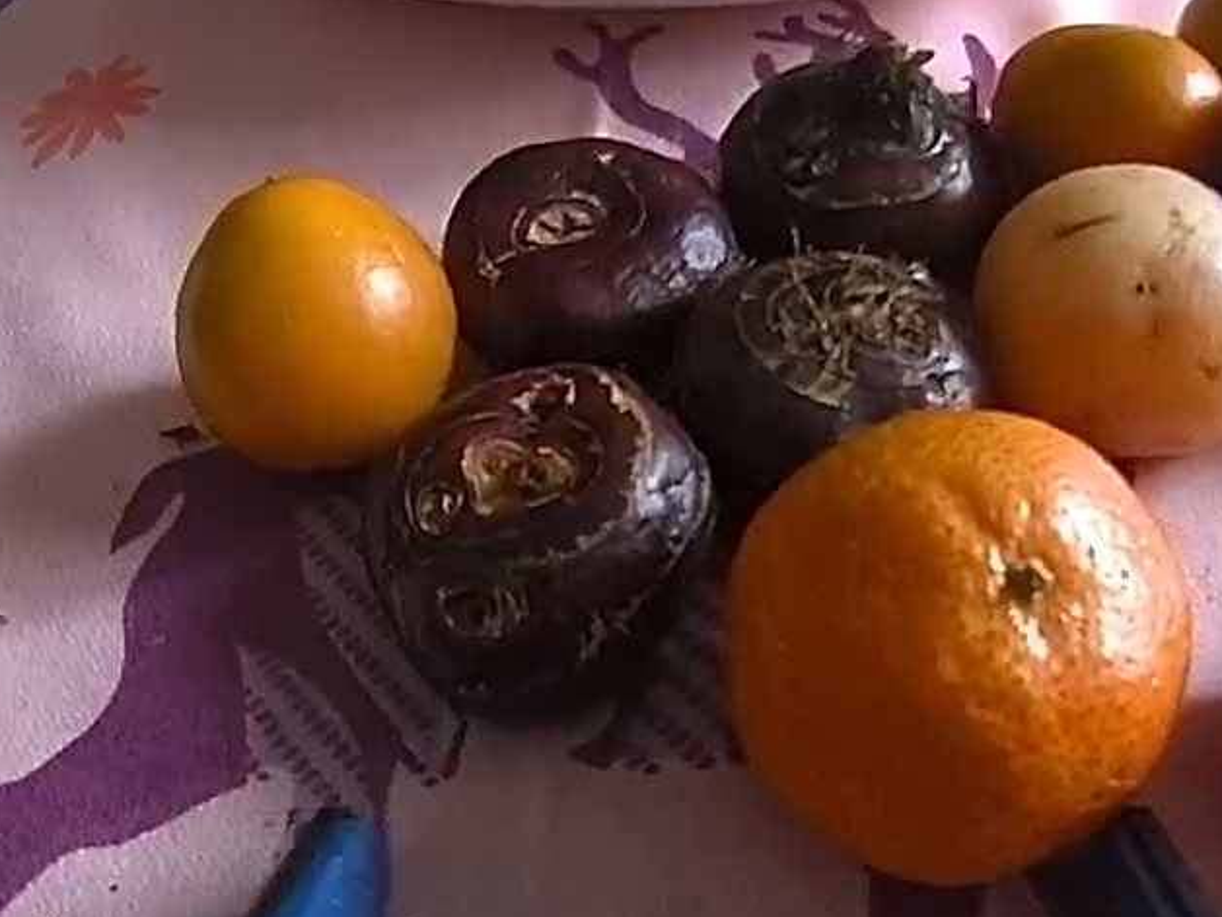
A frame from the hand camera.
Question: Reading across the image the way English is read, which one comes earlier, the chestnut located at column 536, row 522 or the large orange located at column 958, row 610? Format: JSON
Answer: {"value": "the chestnut"}

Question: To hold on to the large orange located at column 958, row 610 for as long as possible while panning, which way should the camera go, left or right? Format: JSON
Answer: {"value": "right"}

